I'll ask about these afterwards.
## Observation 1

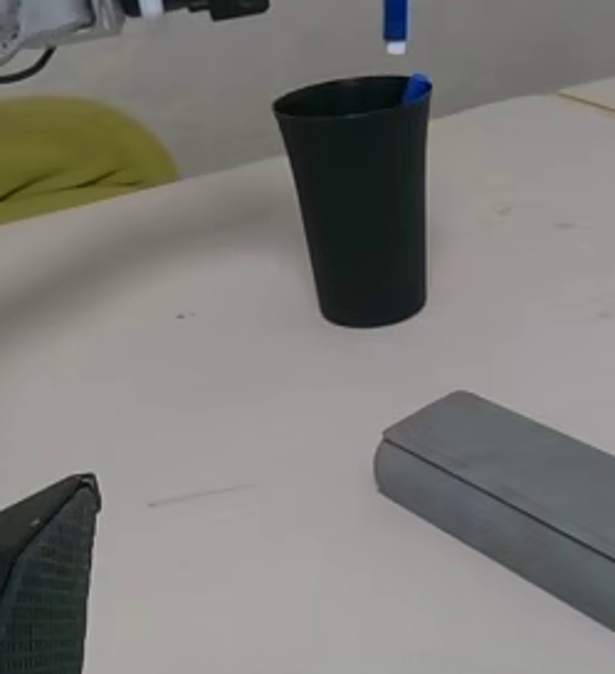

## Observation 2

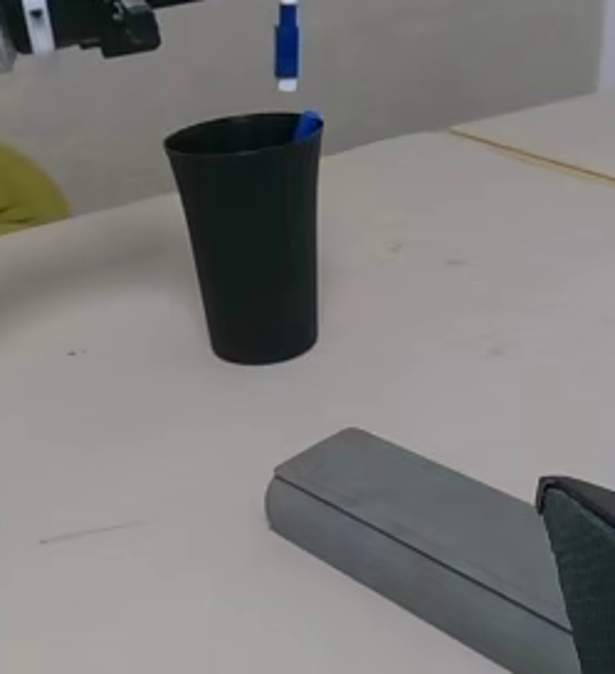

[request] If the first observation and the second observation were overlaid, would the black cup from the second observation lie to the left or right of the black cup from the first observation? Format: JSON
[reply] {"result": "left"}
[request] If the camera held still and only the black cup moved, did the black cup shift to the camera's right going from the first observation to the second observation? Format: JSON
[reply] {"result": "no"}
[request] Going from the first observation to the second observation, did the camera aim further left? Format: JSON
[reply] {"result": "no"}
